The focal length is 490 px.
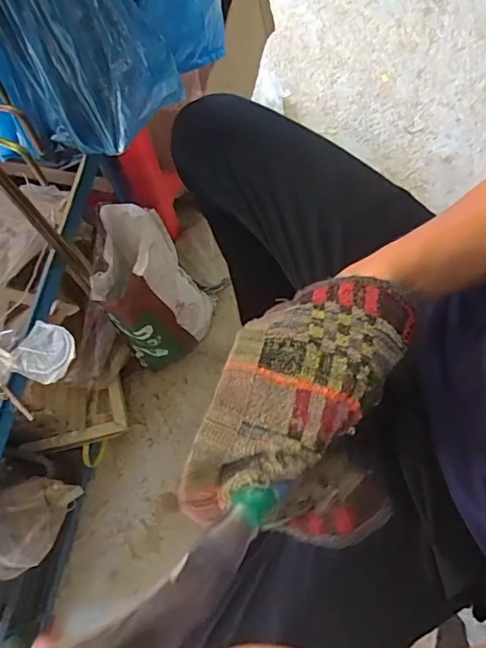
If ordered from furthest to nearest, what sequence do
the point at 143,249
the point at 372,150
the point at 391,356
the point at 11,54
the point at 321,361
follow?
the point at 372,150 → the point at 143,249 → the point at 11,54 → the point at 391,356 → the point at 321,361

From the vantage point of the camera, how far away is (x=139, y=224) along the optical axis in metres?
0.842

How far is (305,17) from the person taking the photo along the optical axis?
1.319 metres

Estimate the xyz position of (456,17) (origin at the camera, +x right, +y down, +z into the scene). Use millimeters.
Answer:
(567, -815, 1313)

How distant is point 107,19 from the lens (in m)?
0.377

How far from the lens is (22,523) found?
791 mm

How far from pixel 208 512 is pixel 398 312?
0.553 ft

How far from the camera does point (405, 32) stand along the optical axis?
1310 mm

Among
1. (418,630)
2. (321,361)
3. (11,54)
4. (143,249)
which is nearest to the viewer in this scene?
(321,361)

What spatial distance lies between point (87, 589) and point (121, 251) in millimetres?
664

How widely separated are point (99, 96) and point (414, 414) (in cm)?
38.7

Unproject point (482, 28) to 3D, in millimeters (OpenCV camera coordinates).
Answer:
(626, -772, 1290)

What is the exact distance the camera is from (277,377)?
265 mm

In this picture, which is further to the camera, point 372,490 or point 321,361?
point 372,490

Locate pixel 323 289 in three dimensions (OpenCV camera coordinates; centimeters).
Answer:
(5.1, -2.2, 31.4)

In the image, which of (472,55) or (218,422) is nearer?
(218,422)

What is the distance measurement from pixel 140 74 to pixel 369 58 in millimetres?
1093

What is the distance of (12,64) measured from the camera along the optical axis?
0.398 metres

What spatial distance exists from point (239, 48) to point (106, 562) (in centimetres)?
103.9

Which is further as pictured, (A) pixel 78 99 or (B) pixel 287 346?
(A) pixel 78 99

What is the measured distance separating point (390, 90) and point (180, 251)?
70.1 centimetres

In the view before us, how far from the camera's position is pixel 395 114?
124.1cm

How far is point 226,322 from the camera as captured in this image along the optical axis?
1.091 m
